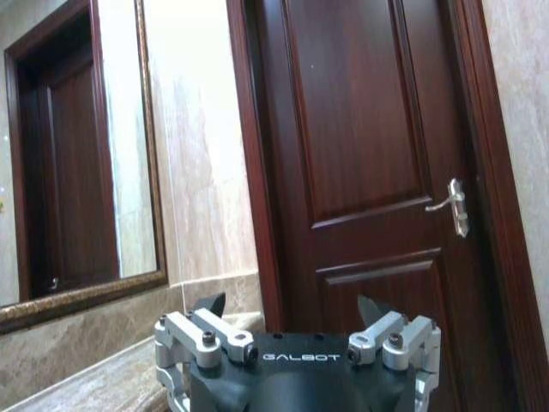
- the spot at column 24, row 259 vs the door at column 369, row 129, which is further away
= spot at column 24, row 259
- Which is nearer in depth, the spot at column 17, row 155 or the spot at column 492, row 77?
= spot at column 492, row 77
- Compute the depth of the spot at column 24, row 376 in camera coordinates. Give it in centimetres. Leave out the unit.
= 68.5
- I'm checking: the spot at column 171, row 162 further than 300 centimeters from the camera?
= no
